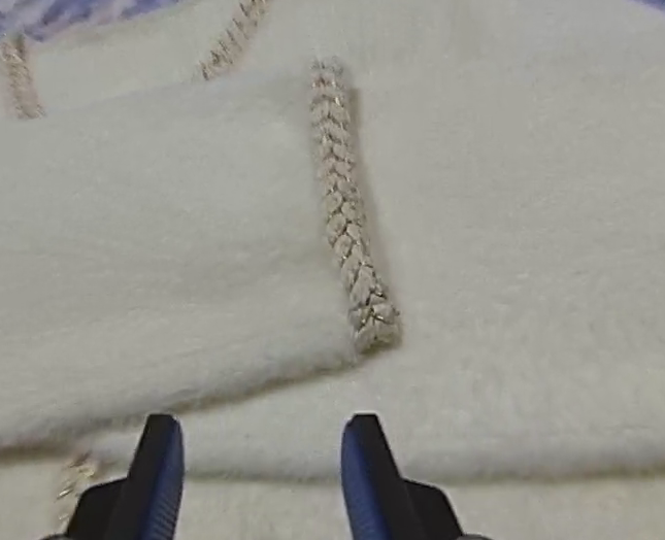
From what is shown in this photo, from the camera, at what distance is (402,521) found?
0.087m

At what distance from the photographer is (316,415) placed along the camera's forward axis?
0.198m

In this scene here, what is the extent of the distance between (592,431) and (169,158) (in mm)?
199

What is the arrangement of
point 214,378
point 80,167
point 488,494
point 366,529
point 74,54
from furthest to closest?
1. point 74,54
2. point 80,167
3. point 214,378
4. point 488,494
5. point 366,529

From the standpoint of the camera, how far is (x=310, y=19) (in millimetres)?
300

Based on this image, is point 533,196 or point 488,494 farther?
point 533,196

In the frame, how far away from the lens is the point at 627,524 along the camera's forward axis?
0.160m

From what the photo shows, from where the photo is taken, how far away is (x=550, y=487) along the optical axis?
17.1 centimetres

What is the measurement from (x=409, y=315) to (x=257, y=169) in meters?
0.092

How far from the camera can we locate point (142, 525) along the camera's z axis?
0.272 feet

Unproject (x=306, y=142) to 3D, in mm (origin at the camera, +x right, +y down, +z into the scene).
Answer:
(-10, -53, 258)

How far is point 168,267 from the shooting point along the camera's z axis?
0.235m

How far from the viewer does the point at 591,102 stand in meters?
0.238

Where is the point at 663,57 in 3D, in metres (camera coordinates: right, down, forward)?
(0.149, -0.093, 0.242)

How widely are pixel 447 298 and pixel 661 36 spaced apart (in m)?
0.167

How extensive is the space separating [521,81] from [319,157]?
0.093 m

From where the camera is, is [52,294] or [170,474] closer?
[170,474]

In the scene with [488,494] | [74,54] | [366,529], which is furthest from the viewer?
[74,54]

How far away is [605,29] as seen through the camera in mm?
259

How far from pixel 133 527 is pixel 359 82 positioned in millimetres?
229

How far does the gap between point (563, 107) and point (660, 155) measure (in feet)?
0.148

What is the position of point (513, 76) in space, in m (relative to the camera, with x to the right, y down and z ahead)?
(0.079, -0.082, 0.255)

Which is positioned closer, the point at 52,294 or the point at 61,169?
the point at 52,294
